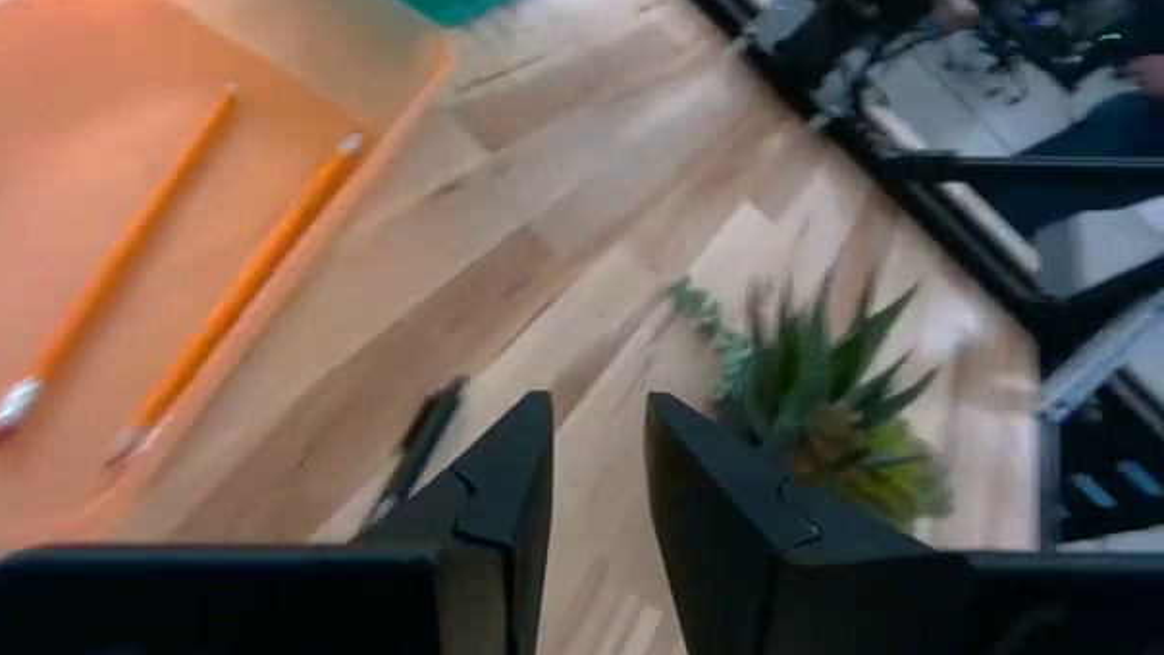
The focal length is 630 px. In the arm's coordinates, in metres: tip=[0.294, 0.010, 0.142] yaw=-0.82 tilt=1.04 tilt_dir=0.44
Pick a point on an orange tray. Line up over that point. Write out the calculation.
Orange tray: at (87, 58)
Going straight down, the gripper lands at: (373, 593)
Offset right in the picture ≈ -0.165 m
Offset up in the picture ≈ 0.202 m
Picture right, in the arm's axes = (cos(yaw), sin(yaw)) = (cos(-0.82), sin(-0.82)) = (0.682, -0.731)
Picture up, in the arm's axes = (-sin(yaw), cos(yaw)) = (0.731, 0.682)
Move = offset right × picture right + offset up × picture up = -0.165 × (0.682, -0.731) + 0.202 × (0.731, 0.682) = (0.035, 0.258) m
Target = tip + move = (0.294, 0.010) + (0.035, 0.258) = (0.329, 0.268) m
Distance to move = √(0.035² + 0.258²) = 0.260 m
Lined up before the move (within 0.02 m)? 0.260 ≥ 0.02, so no
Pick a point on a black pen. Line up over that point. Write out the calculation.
Black pen: at (442, 403)
Going straight down, the gripper lands at: (373, 593)
Offset right in the picture ≈ 0.015 m
Offset up in the picture ≈ 0.076 m
Picture right, in the arm's axes = (cos(yaw), sin(yaw)) = (cos(-0.82), sin(-0.82)) = (0.682, -0.731)
Picture up, in the arm's axes = (-sin(yaw), cos(yaw)) = (0.731, 0.682)
Move = offset right × picture right + offset up × picture up = 0.015 × (0.682, -0.731) + 0.076 × (0.731, 0.682) = (0.066, 0.041) m
Target = tip + move = (0.294, 0.010) + (0.066, 0.041) = (0.360, 0.051) m
Distance to move = √(0.066² + 0.041²) = 0.078 m
Lined up before the move (within 0.02 m)? 0.078 ≥ 0.02, so no
